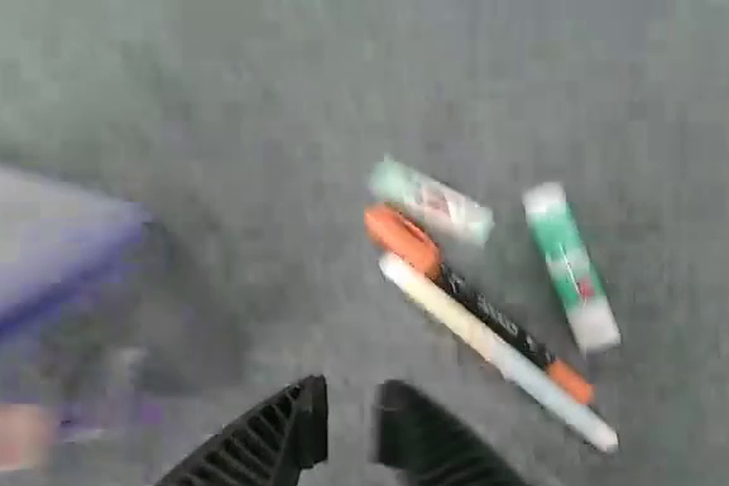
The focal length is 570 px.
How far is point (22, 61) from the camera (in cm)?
27.5
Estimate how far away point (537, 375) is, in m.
0.270
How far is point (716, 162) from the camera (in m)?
0.303
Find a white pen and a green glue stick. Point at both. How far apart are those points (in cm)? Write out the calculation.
White pen: pixel (519, 371), depth ≈ 26.9 cm
Green glue stick: pixel (550, 220), depth ≈ 27.3 cm
Difference in the image plane ≈ 7.4 cm
Depth difference = 27.3 − 26.9 = 0.4 cm
Total distance = √(difference in the image plane² + depth difference²) = √(7.4² + 0.4²) = 7.4 cm
